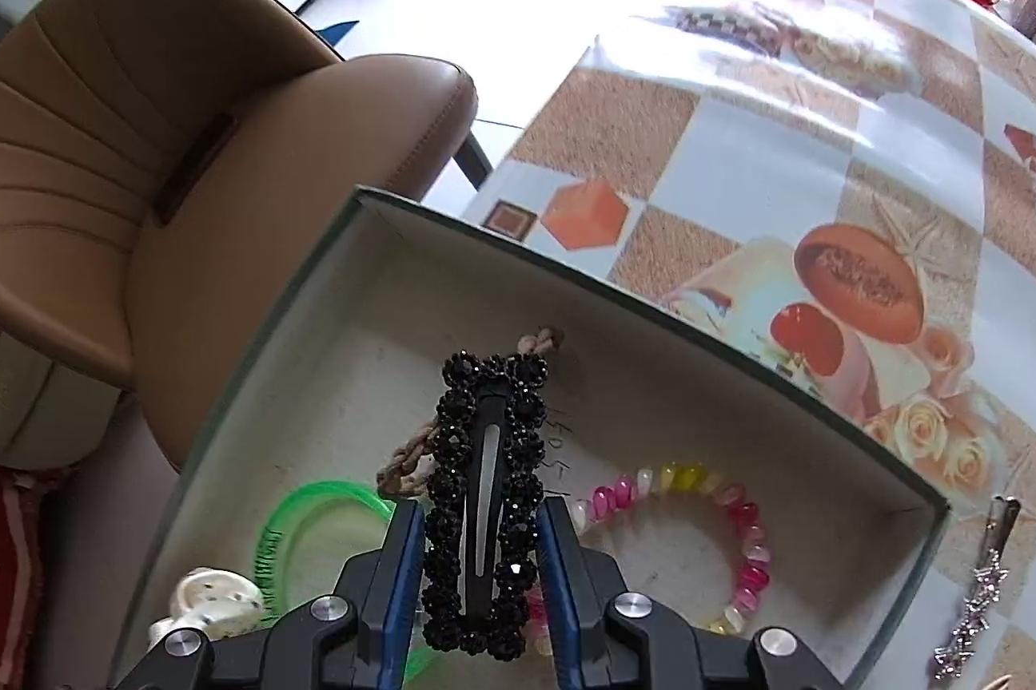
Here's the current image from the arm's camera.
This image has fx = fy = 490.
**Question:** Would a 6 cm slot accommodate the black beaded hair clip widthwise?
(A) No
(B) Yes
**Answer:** B

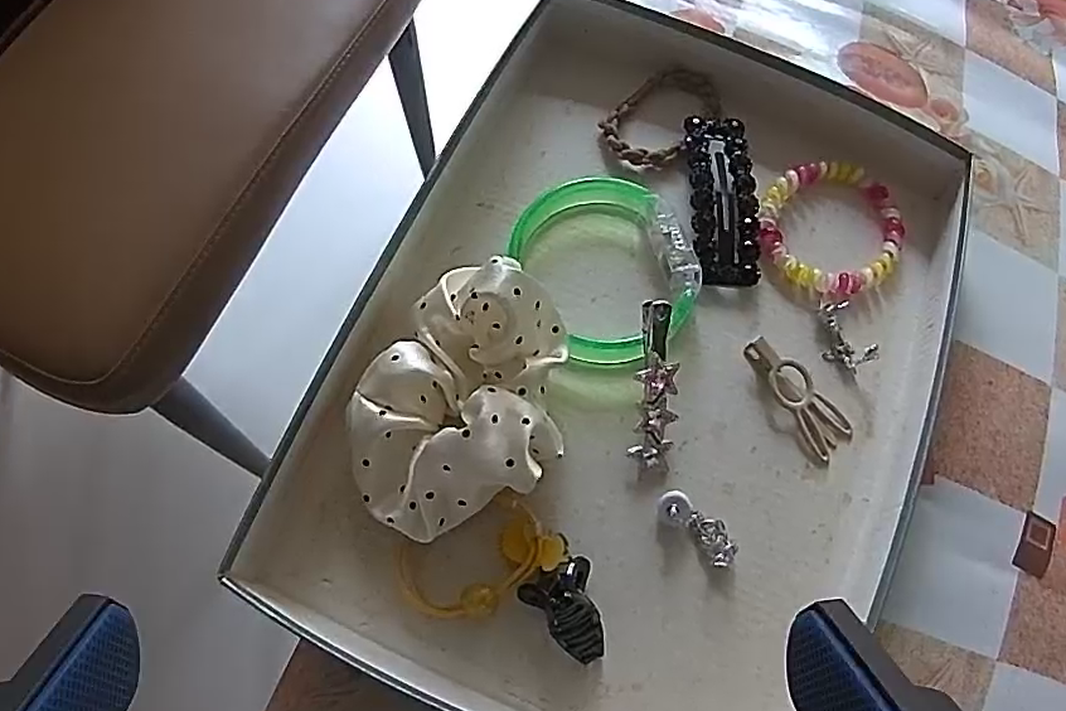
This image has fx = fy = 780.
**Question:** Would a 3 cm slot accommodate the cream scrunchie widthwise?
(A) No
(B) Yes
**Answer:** A

